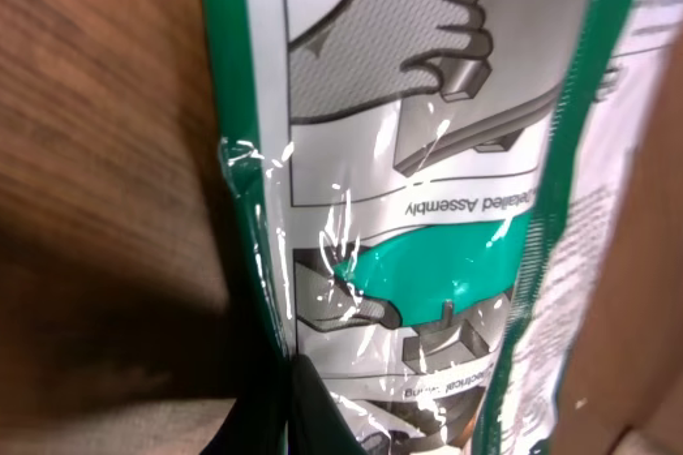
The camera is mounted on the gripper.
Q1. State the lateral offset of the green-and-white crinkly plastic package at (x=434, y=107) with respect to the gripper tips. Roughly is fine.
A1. 3 centimetres right.

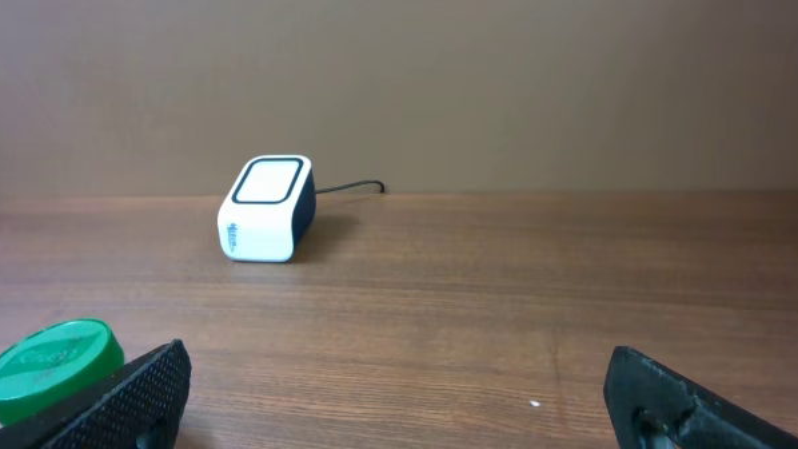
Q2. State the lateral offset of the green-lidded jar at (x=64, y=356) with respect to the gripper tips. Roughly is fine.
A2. 20 centimetres left.

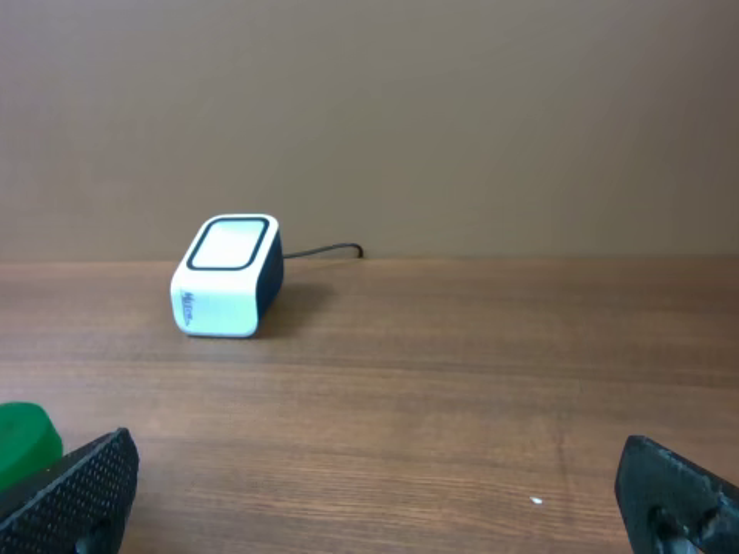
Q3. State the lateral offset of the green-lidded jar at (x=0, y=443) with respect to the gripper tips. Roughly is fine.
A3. 19 centimetres left.

